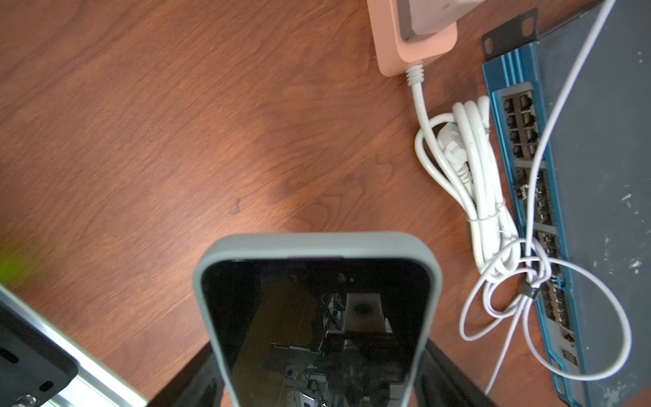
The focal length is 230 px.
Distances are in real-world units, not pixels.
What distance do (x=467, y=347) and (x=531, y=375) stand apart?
0.435ft

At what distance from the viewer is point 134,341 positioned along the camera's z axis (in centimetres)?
19.7

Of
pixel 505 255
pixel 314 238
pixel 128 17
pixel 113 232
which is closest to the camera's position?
pixel 314 238

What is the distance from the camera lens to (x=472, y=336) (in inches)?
10.50

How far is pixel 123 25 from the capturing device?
153 millimetres

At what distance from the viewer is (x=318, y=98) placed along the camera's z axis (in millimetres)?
186

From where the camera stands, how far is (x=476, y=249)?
0.22 meters

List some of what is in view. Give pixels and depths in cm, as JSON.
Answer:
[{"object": "phone", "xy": [317, 317], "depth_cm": 7.8}]

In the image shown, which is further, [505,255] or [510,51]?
[505,255]

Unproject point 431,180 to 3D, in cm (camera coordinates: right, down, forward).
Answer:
(10.8, -2.7, 22.2)

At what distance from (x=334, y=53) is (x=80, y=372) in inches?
12.79

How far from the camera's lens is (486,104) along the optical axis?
0.18 meters

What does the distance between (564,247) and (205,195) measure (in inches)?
13.05

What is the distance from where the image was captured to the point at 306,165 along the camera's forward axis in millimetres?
195

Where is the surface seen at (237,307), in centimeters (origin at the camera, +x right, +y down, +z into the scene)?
(-2.7, 3.0, 7.5)

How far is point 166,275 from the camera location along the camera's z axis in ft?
0.63

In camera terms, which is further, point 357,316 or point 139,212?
point 139,212

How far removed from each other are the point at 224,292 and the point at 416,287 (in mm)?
60
